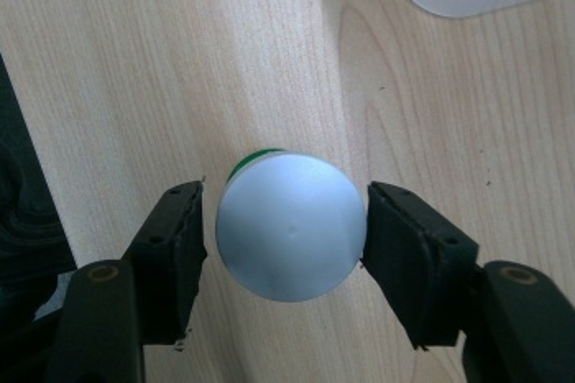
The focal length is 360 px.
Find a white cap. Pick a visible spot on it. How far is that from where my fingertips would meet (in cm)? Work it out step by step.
Where the fingertips would meet: pixel (282, 206), depth ≈ 11.2 cm
White cap: pixel (288, 227), depth ≈ 8.5 cm
Forward = object depth − fingertip depth = 8.5 − 11.2 = -2.7 cm
Right of the fingertips ≈ -0.1 cm
Down from the fingertips ≈ 0.3 cm
Straight-line distance = √(forward² + right² + down²) = √((-2.7)² + (-0.1)² + 0.3²) = 2.7 cm
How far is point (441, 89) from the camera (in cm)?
14.3
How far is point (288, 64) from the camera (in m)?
0.140
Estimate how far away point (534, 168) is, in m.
0.149
